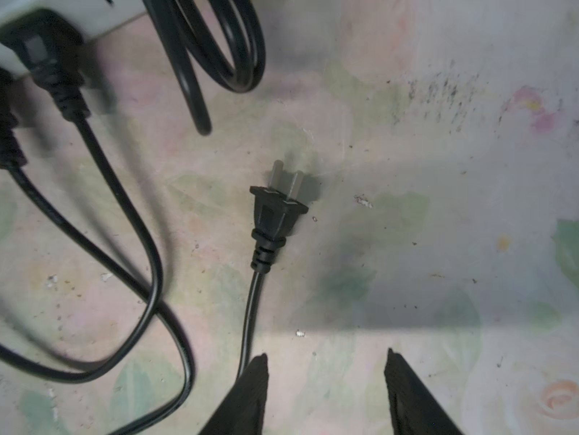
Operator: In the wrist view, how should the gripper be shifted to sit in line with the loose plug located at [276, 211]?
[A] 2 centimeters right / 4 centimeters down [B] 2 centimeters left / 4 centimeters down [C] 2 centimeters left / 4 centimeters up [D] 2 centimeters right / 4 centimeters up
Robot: [C]
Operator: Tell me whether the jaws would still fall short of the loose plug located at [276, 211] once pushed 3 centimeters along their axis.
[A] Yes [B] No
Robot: [A]
